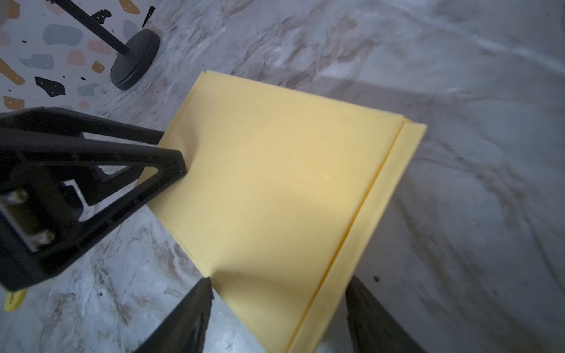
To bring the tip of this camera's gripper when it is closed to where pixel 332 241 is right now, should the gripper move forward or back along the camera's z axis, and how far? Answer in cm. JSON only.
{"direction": "back", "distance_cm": 1.7}

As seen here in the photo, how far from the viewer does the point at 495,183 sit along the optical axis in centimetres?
9.2

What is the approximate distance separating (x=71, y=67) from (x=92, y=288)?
46.1 centimetres

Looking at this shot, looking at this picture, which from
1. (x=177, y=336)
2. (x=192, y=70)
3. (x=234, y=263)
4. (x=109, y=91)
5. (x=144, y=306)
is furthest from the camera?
(x=109, y=91)

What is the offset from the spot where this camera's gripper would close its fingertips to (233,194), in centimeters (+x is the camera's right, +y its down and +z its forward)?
(-2.2, -4.0, 1.1)

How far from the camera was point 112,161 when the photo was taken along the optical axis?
0.331ft

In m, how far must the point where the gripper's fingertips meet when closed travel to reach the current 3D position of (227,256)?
0.027

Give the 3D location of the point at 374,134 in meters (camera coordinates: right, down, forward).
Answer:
(0.040, -0.015, 0.082)

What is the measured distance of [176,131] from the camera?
0.147 meters

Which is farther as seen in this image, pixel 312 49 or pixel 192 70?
pixel 192 70

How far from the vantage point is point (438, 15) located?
0.431 feet

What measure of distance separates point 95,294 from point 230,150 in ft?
0.726

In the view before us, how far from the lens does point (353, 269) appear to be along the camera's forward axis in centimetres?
7.2

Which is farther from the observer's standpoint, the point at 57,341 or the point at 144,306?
the point at 57,341

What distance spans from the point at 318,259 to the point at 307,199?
2.3cm

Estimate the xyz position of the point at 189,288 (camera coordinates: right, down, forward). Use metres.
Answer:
(-0.067, 0.082, 0.151)

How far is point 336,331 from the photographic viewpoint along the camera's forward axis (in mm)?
101

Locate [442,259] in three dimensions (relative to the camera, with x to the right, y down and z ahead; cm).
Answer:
(7.6, 3.7, 9.2)

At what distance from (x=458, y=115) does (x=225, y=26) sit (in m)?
0.270

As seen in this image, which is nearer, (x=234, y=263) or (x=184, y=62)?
(x=234, y=263)

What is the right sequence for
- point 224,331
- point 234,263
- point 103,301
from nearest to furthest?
point 234,263
point 224,331
point 103,301

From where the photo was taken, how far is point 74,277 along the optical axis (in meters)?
0.232

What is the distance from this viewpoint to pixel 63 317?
216 millimetres

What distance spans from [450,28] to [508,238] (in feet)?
0.391

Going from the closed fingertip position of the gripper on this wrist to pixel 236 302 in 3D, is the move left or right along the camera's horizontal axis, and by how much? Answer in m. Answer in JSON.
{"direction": "left", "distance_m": 0.017}

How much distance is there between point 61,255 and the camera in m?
0.095

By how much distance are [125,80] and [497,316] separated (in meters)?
0.478
